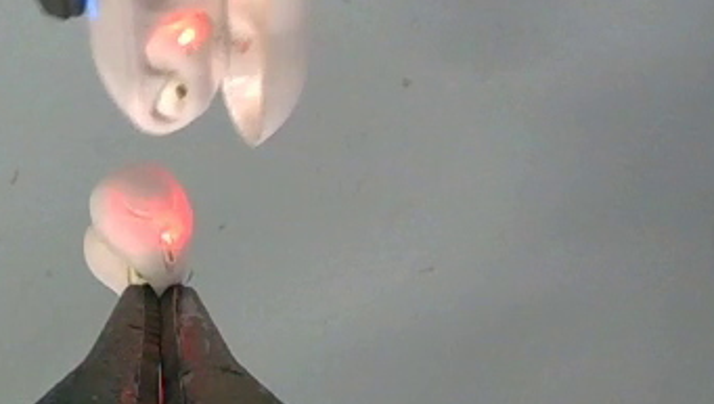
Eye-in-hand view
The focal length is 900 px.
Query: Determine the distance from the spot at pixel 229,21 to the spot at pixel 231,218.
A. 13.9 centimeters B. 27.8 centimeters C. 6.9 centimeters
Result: B
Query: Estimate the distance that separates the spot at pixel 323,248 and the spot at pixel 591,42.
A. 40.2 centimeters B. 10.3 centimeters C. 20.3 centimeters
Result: C
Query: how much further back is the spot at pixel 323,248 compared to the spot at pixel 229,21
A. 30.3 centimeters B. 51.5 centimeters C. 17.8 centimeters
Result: A
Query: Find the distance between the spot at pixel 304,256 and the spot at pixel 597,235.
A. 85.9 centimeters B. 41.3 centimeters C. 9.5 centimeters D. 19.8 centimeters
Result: D
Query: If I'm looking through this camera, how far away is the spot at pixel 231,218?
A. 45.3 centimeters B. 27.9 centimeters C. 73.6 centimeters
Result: A
